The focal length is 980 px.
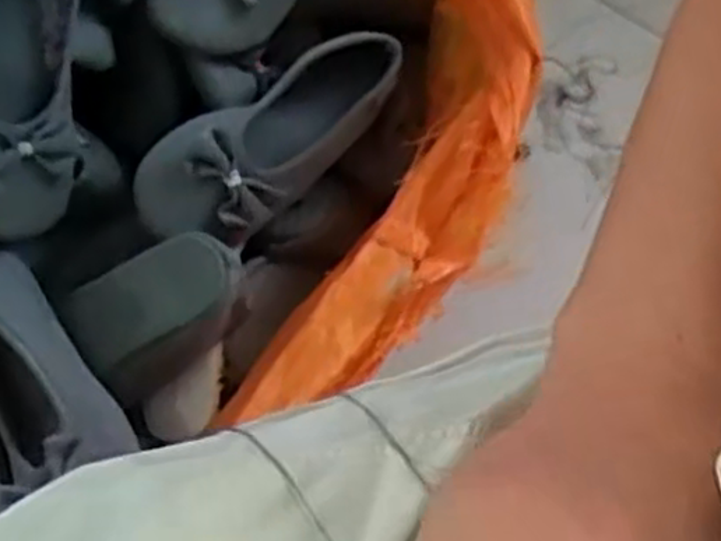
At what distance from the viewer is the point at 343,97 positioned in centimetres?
75.5

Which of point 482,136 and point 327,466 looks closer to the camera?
point 327,466

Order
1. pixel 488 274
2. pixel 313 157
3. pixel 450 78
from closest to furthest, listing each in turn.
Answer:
pixel 488 274 < pixel 313 157 < pixel 450 78

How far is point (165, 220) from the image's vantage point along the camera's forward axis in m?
0.706

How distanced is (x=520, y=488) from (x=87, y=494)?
18.9 centimetres

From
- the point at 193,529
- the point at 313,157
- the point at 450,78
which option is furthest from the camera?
the point at 450,78

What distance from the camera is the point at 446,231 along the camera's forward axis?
65.3 centimetres

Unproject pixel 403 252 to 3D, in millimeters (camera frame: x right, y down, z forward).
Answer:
(28, -12, 648)

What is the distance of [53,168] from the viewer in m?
0.688

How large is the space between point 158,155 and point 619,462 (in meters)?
0.478

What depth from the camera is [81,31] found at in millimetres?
721

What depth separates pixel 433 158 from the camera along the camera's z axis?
0.671 metres

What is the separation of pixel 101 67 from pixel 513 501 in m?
0.581

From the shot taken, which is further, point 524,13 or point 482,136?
point 524,13

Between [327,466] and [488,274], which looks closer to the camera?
[327,466]

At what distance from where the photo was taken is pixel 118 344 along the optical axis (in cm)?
67.7

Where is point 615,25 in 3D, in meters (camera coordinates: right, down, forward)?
(0.289, -0.278, 1.115)

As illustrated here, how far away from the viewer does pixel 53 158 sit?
0.684 m

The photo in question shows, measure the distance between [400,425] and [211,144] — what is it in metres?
0.342

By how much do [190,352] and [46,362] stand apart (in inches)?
3.94

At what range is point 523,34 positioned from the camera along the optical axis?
72.5 cm

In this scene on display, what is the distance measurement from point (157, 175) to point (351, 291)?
0.553 ft

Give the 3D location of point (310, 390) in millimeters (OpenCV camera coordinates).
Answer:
(-30, 73, 597)
